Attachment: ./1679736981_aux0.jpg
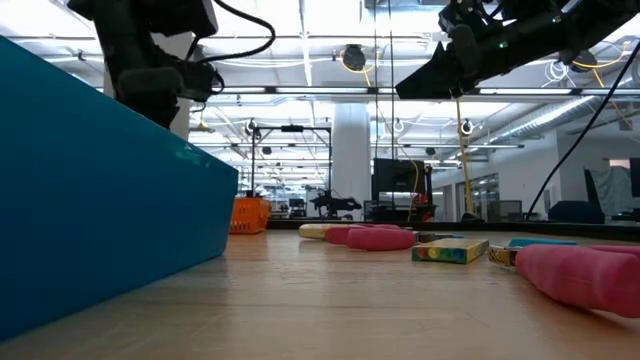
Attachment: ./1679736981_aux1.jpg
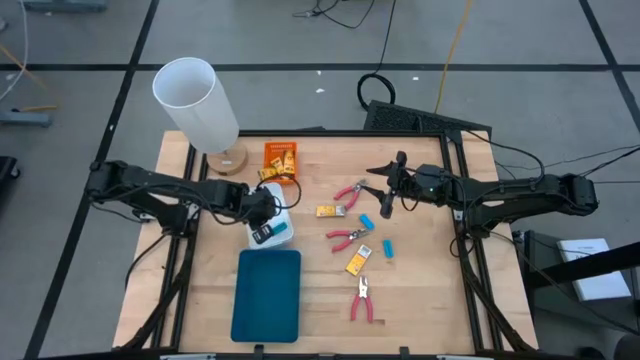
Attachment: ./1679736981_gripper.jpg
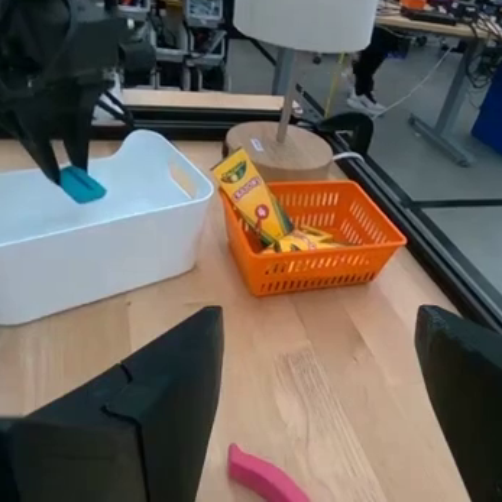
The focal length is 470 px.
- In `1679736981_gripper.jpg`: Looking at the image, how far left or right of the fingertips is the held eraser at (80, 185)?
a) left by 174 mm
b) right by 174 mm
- a
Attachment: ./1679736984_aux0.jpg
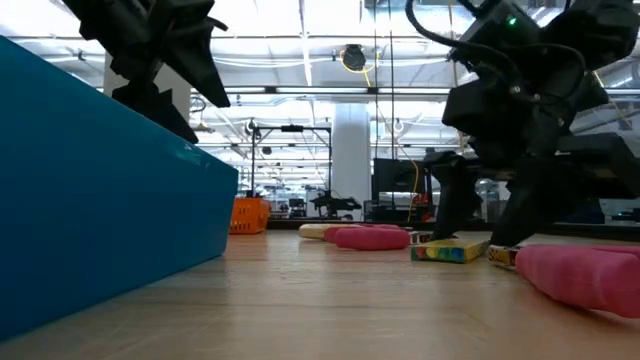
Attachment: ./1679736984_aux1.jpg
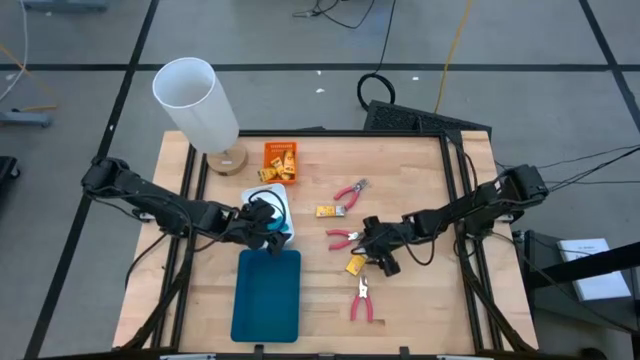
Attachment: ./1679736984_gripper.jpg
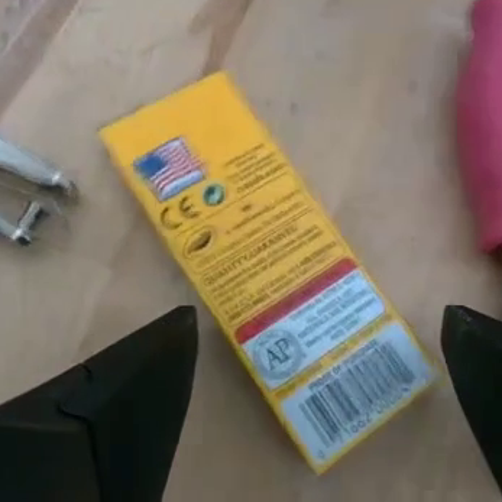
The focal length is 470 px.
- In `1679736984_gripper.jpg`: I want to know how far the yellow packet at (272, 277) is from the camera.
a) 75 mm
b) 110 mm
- b
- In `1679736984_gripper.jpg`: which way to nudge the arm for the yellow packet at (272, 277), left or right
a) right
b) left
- b
